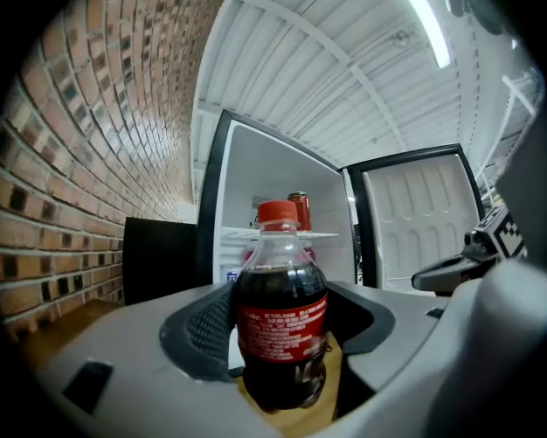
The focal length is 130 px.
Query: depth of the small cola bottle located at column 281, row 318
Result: approximately 74 mm
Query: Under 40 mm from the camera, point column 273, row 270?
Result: no
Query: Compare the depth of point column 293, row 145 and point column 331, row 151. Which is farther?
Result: point column 331, row 151
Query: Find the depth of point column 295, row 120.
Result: approximately 1702 mm
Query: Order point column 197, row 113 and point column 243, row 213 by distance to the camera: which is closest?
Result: point column 243, row 213
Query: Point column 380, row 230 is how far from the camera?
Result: approximately 307 mm
